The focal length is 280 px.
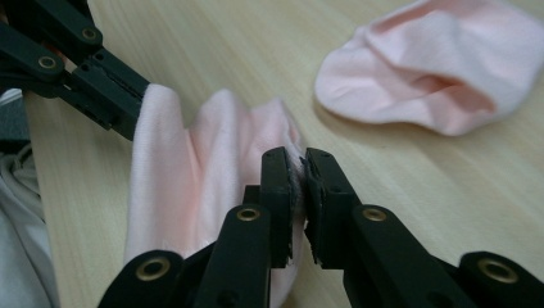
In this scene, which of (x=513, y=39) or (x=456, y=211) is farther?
(x=513, y=39)

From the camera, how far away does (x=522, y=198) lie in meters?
0.120

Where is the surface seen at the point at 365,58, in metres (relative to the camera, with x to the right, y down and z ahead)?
(0.051, -0.052, 0.150)

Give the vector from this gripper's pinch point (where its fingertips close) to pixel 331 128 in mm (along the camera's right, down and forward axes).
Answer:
(23, -19, 34)

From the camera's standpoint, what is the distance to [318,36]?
7.01 inches

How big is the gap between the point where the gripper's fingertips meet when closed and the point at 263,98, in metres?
0.063

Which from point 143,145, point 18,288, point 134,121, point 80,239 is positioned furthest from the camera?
point 18,288

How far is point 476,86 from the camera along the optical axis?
114 mm

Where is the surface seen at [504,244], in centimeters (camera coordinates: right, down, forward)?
(9.5, 3.7, 11.3)

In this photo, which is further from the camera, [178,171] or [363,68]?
[363,68]

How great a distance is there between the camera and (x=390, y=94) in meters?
0.144

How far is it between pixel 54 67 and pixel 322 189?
0.110 m

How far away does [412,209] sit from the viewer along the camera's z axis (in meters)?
0.123

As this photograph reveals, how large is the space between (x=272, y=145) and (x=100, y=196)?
0.100 m

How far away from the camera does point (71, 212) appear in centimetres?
14.2

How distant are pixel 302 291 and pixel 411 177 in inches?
2.81

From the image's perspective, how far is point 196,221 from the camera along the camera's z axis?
9.5cm

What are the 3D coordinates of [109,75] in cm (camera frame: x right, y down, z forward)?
(-6.8, -3.3, 11.7)

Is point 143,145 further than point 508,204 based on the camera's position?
No

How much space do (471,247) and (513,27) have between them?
0.117 m

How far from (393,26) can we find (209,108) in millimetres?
112

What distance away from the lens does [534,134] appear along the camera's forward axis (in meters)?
0.133

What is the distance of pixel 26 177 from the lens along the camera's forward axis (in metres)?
0.194

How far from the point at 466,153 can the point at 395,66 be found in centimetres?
5.4

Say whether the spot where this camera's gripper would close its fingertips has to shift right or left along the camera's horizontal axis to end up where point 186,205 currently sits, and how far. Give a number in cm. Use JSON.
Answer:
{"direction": "left", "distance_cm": 3.8}

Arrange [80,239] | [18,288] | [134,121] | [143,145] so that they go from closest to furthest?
1. [143,145]
2. [134,121]
3. [80,239]
4. [18,288]

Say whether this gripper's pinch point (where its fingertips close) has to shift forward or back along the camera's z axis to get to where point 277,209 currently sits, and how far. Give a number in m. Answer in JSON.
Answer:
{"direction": "back", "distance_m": 0.039}
